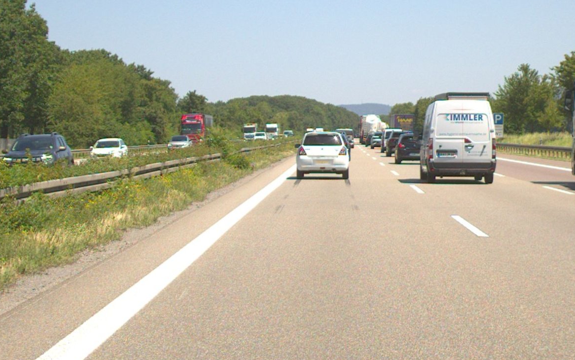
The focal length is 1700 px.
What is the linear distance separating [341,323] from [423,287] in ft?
9.99

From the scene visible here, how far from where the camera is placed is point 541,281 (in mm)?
17189

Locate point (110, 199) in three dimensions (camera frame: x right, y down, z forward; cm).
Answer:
(-280, 31, 2702)

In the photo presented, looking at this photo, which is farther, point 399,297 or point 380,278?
point 380,278

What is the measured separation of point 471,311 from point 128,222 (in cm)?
1242

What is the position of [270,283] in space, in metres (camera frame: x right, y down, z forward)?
(-0.17, 1.03, 16.95)

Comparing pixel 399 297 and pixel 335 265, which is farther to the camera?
pixel 335 265

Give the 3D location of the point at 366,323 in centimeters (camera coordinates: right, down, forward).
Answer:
(63, 114, 1350)

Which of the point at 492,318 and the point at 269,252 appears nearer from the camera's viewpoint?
the point at 492,318

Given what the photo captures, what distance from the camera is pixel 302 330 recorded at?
12946 mm

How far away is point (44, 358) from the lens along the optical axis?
37.4ft

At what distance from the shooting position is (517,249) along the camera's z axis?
71.7ft

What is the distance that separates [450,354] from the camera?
11.6 meters

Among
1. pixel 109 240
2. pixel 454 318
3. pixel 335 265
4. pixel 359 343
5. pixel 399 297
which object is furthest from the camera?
pixel 109 240

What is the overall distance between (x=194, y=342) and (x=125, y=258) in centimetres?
801

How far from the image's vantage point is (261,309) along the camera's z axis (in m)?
14.5

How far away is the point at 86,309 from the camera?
14522 mm

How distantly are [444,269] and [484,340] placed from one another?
632cm

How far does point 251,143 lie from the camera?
72017 mm

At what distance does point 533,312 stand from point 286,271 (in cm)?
469

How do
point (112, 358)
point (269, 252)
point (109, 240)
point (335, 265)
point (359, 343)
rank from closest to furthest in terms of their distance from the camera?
point (112, 358), point (359, 343), point (335, 265), point (269, 252), point (109, 240)

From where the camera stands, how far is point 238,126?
207ft

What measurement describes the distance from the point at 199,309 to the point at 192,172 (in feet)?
97.0
